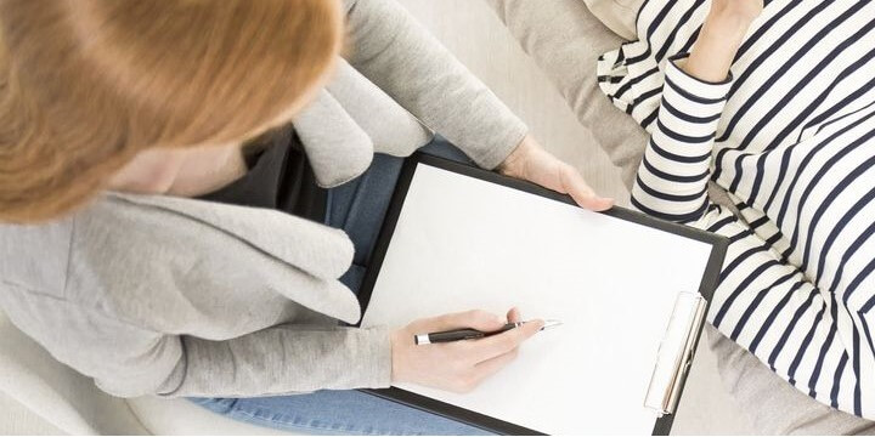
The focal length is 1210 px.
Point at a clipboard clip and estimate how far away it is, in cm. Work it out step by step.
Pixel: (676, 353)
Edge pixels: (659, 414), (694, 293)
Size in pixels = sqrt((694 - 659)^2 + (414 - 293)^2) = 126 px
Real size: about 11.9 cm
Depth = focal length * real size / size in pixels = 1210 * 11.9 / 126 = 114.3 cm
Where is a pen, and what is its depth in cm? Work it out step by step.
Pixel: (470, 333)
Edge pixels: (413, 340), (560, 322)
Size in pixels = sqrt((560 - 413)^2 + (340 - 322)^2) = 148 px
Real size: about 13.7 cm
Depth = focal length * real size / size in pixels = 1210 * 13.7 / 148 = 112.0 cm
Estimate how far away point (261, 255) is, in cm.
98.7
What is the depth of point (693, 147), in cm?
124.2
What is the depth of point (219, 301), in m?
1.017
